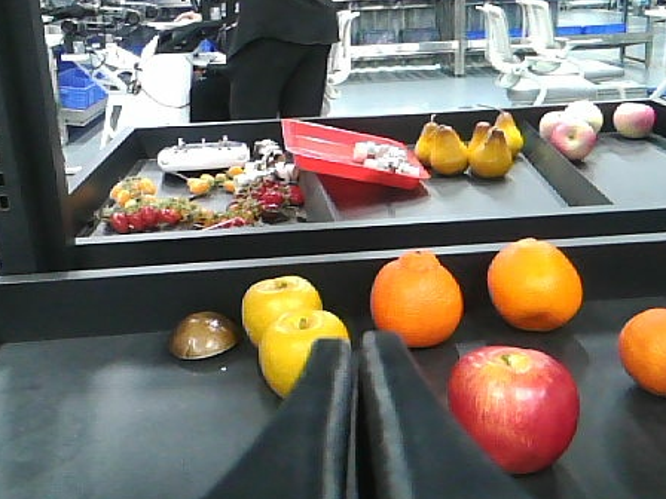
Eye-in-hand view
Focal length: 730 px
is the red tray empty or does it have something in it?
it's got some small white pieces in it.
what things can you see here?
there are apples, oranges, pears, a brown mushroom-like cap, small red and yellow fruits, a red tray with white bits in it, a white power strip-like object, and a person in dark clothes in the background.
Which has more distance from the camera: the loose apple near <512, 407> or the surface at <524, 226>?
the surface at <524, 226>
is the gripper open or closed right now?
it looks closed, with the two fingers right up against each other.
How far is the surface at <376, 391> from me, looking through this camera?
about 9.7 cm
